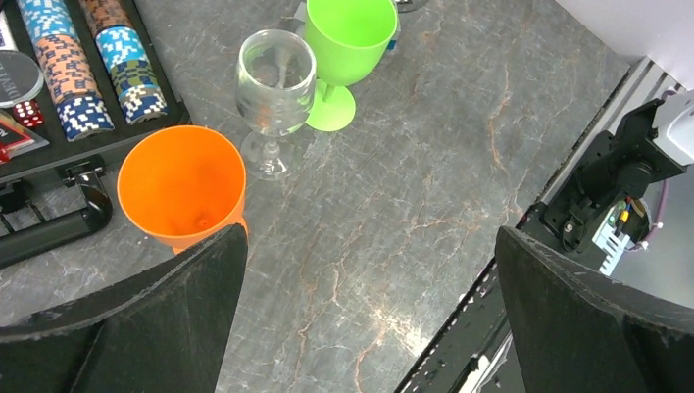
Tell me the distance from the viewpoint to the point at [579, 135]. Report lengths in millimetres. around 596 millimetres
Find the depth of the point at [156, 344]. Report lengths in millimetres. around 91 millimetres
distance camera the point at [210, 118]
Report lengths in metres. around 0.499 metres
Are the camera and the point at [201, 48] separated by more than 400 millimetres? yes
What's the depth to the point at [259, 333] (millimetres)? around 433 millimetres
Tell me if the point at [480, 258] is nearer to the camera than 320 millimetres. no
